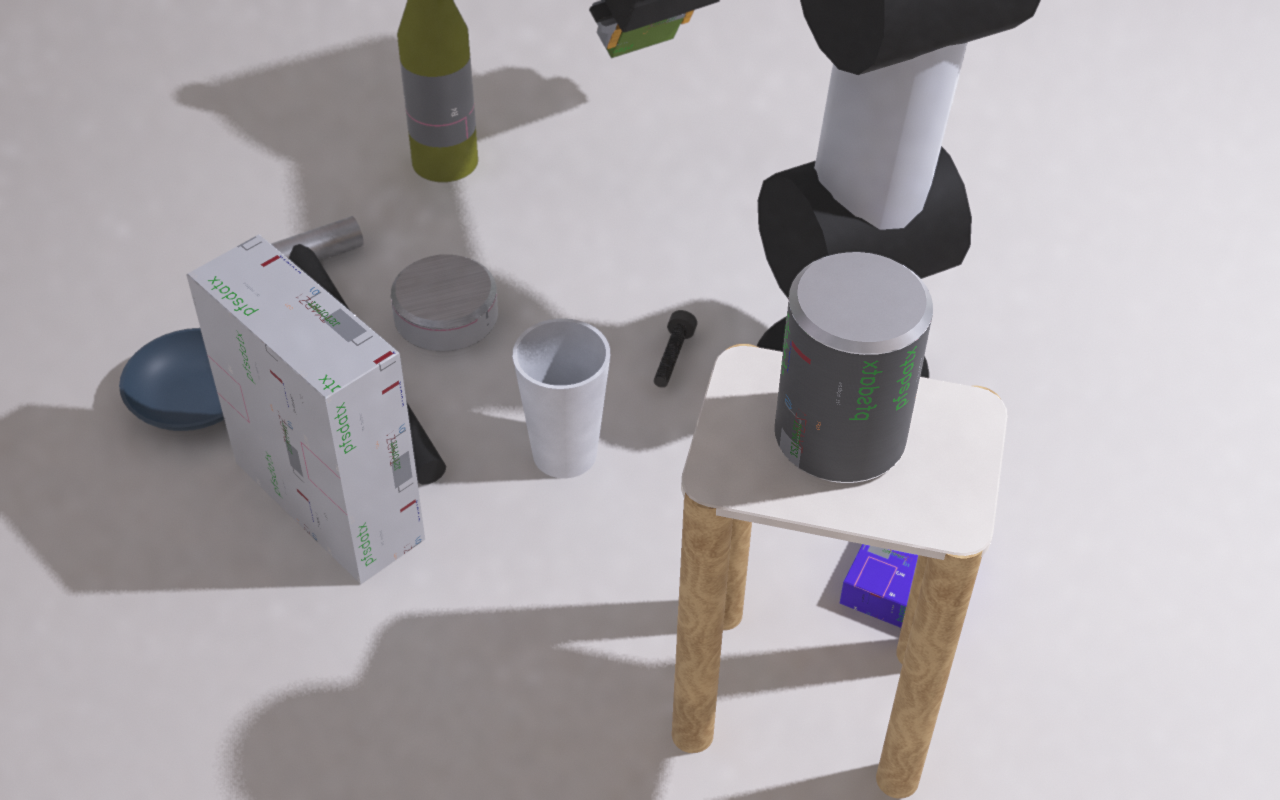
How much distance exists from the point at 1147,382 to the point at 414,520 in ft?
1.94

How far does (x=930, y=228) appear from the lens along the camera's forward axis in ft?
3.68

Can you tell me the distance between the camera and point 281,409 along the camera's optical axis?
43.04 inches

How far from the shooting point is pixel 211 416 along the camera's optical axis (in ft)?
4.15

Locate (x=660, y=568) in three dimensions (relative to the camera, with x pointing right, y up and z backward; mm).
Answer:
(15, -121, -1179)

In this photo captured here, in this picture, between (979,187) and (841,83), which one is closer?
(841,83)

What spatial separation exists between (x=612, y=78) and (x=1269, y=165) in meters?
0.61

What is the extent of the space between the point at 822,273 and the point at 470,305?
51.1 cm

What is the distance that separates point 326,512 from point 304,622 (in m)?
0.08

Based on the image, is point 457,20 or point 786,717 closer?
point 786,717

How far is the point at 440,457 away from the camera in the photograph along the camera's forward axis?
122.0cm

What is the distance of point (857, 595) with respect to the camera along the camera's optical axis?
1.14m

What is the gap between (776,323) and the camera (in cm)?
129.9

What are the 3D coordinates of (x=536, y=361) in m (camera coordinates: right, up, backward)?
(-0.076, 0.028, -1.205)

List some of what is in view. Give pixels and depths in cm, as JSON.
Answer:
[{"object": "can", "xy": [851, 365], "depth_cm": 82.6}]

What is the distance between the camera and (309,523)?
1.18 metres

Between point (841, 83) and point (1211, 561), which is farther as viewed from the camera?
point (1211, 561)

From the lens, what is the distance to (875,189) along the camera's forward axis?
1.08 m
